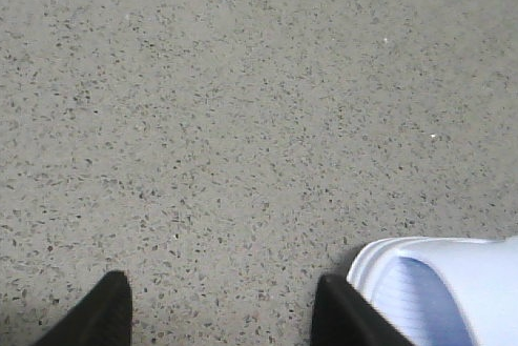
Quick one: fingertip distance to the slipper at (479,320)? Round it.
14 cm.
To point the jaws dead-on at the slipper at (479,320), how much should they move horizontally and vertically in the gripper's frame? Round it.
Right: 10 cm, down: 6 cm.
